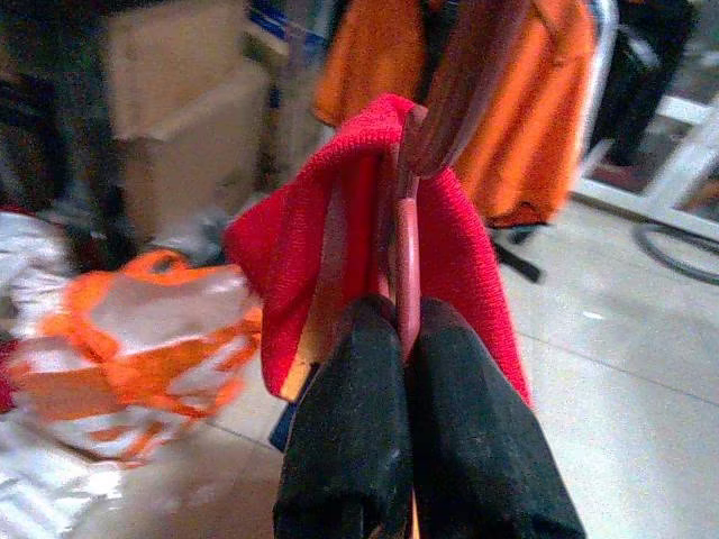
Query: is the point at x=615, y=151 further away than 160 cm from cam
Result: Nope
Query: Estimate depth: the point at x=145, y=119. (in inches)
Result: 30.1 in
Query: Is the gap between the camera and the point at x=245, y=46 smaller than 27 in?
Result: Nope
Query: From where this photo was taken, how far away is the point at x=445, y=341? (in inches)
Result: 2.8 in
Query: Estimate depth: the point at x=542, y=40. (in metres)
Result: 0.522 m
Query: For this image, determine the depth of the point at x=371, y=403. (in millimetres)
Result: 61 mm
